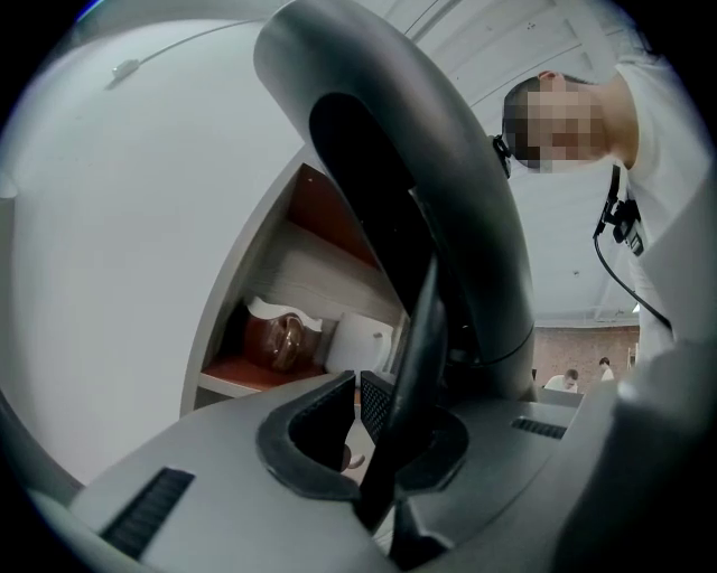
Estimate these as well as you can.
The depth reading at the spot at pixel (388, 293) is 34.1 centimeters.
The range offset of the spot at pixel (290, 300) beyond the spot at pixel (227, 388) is 13.6 centimeters.
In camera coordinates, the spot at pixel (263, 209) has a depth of 11.9 centimeters.
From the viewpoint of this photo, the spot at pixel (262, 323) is 15.1 centimeters away.
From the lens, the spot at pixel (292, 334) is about 12.8 centimeters away.
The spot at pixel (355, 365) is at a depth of 21.1 centimeters.
